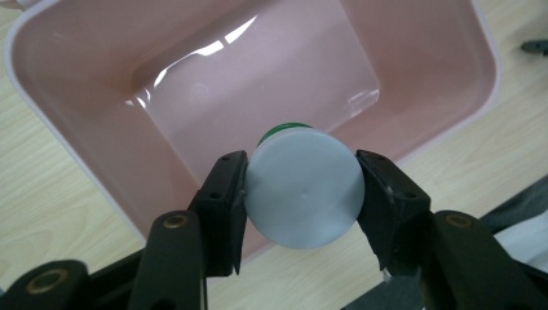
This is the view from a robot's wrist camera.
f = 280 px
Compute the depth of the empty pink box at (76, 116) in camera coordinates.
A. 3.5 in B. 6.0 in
B
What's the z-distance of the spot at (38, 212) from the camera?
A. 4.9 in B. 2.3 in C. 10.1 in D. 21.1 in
C
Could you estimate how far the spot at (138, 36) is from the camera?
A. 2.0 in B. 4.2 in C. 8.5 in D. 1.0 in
C
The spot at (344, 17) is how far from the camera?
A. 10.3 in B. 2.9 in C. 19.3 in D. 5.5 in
A
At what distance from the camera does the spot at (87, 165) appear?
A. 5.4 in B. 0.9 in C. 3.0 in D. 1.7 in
A
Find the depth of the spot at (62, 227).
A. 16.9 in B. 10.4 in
B
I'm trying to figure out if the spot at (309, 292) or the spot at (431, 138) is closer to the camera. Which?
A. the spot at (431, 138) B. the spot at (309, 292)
A
